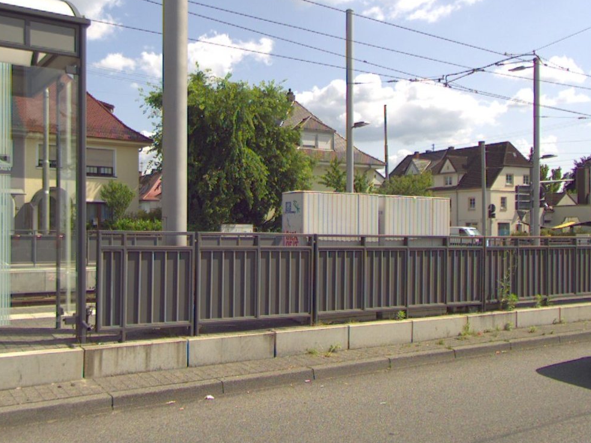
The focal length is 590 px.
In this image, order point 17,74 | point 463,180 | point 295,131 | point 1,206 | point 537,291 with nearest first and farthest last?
point 1,206 < point 17,74 < point 537,291 < point 295,131 < point 463,180

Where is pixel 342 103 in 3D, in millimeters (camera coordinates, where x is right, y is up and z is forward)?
(1595, 3974, 21190)

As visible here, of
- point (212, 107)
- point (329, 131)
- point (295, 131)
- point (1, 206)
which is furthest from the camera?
point (329, 131)

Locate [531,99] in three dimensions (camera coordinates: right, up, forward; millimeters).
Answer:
(10394, 5232, 28337)

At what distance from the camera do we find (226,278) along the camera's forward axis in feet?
19.0

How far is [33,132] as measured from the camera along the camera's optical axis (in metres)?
29.2

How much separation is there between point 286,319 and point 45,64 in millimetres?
3587

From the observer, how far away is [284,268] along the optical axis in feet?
20.7

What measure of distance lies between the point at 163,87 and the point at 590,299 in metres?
4.69

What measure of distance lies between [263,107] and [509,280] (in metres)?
25.1

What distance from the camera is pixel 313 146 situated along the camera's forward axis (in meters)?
42.6

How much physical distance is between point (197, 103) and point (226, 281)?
26674mm

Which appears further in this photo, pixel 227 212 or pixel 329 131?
pixel 329 131

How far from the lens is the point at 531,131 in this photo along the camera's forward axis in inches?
1114

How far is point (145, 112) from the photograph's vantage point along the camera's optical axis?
32283 millimetres

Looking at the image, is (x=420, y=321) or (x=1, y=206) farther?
(x=420, y=321)

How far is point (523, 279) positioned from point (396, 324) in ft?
8.73

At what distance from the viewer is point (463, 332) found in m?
7.58

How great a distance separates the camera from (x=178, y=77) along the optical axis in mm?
5536

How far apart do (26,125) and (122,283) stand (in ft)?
87.9

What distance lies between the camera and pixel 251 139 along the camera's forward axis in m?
32.2

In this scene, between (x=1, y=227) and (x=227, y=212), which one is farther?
(x=227, y=212)

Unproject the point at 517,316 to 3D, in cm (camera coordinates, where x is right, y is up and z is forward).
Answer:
(295, -124, 852)
